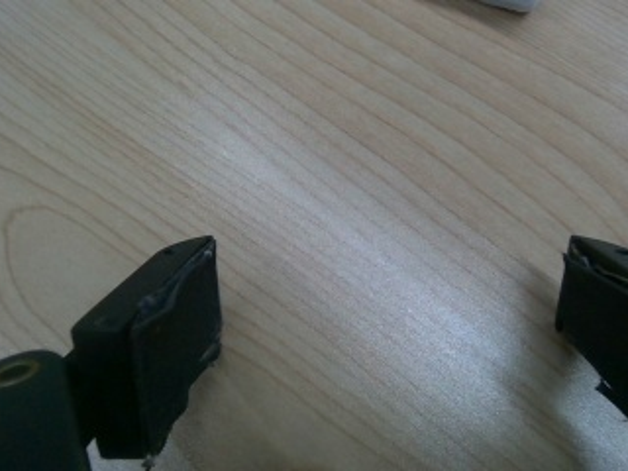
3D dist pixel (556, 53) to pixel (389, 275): 9.2 cm
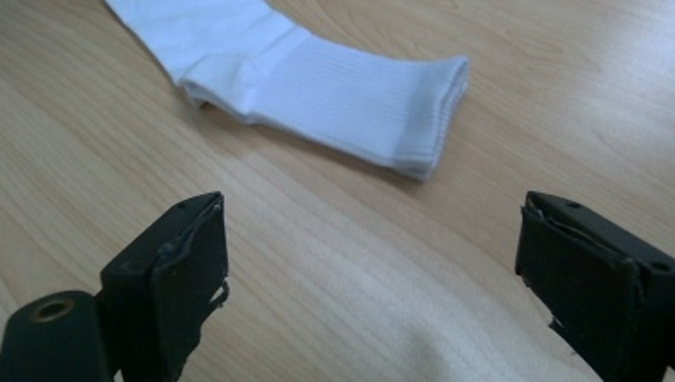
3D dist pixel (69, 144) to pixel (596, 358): 24.9 cm
